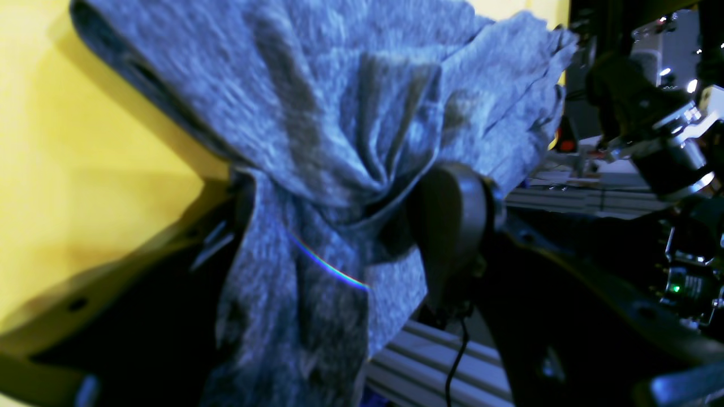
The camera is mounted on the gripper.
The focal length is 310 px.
<question>Which one is closer up, pixel x=677, y=295 or pixel x=420, y=46?</question>
<answer>The closer one is pixel x=420, y=46.</answer>
<question>Distance, pixel x=681, y=271 to pixel x=699, y=174?</question>
<answer>Best guess: 11.9 centimeters.</answer>
<question>How far does pixel x=420, y=46 sit from pixel x=636, y=150?</question>
<answer>I get 37.7 centimeters.</answer>
<question>From where this photo was taken, how far away is pixel x=699, y=174?</question>
<answer>That's 35.7 centimeters.</answer>
<question>How far from the camera would you say pixel x=681, y=271 is?</question>
<answer>Pixel x=681, y=271 sits about 37.1 centimeters away.</answer>
<question>Give me the range from the camera to pixel x=636, y=150.</question>
<answer>38.5 centimeters, roughly.</answer>
<question>Distance from pixel x=675, y=155 to pixel x=677, y=295?</question>
<answer>Close to 17.0 centimeters.</answer>
<question>Distance of pixel x=675, y=155 from the lens?</question>
<answer>Its depth is about 36.2 centimeters.</answer>
